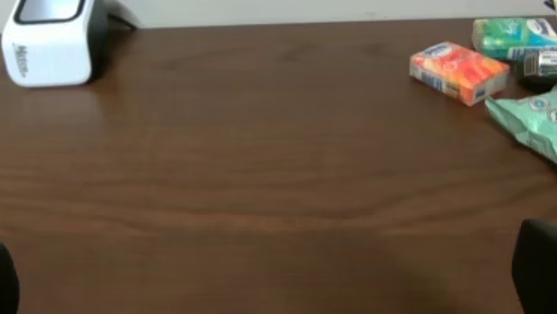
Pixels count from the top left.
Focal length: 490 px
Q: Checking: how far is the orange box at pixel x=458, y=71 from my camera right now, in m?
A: 0.428m
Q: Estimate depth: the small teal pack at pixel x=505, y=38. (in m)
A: 0.474m
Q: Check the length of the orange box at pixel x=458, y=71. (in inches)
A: 3.1in
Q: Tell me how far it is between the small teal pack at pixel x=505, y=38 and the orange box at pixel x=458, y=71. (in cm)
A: 8.7cm
